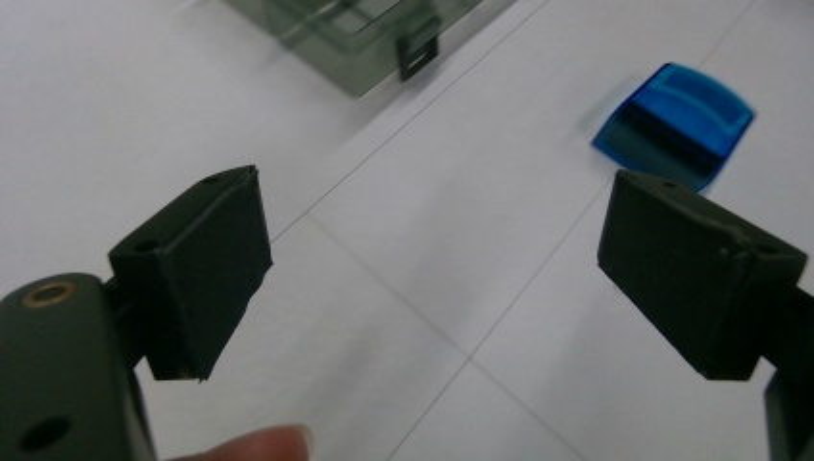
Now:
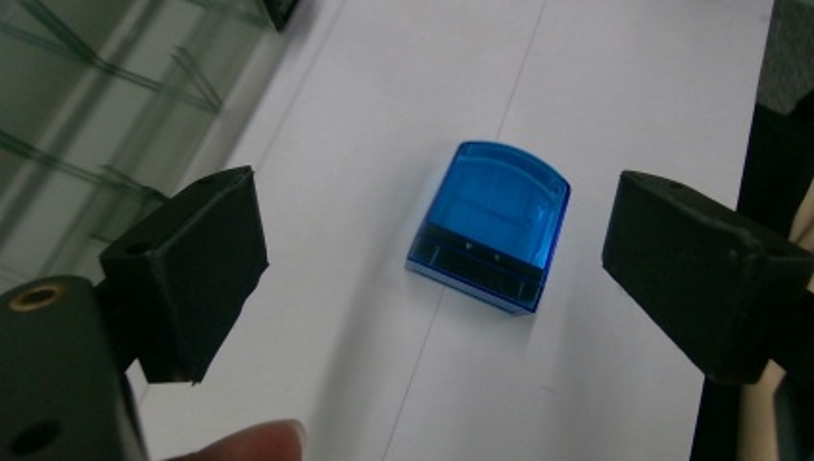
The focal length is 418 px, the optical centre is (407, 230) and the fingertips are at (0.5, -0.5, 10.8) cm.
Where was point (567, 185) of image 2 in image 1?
[750, 115]
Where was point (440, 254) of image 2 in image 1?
[620, 140]
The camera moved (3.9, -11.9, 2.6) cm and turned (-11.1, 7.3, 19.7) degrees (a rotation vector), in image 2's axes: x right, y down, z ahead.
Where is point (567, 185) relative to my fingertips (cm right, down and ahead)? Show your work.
In image 1: (750, 115)
Lens distortion: small
Corrected for the turn = (750, 115) rotated by (11.1, -7.3, -19.7) degrees = (627, -67)
Disparity in y = -67 - 185 = -252 px
Pixels from centre = -67 - 230 = -297 px
Depth = (focal length * move down - pixels from centre * move ahead) / disparity = (418 * (-11.9) - (-297) * 2.6) / (-252) = (-4974.2 - (-772.2)) / (-252) = -4202 / (-252) = 16.7 cm
Right of the camera = (x - centre x) * depth / focal length = (567 - 407) * 16.7 / 418 = 6.4 cm
Down from the camera = (y - centre y) * depth / focal length = (185 - 230) * 16.7 / 418 = -1.8 cm
From the fingertips = (right, down, depth) - fingertips = (6.4, -1.8, 16.7) - (0.5, -0.5, 10.8) = (5.9, -1.3, 5.9) cm
If I closed now, would that point be between the fingertips? no
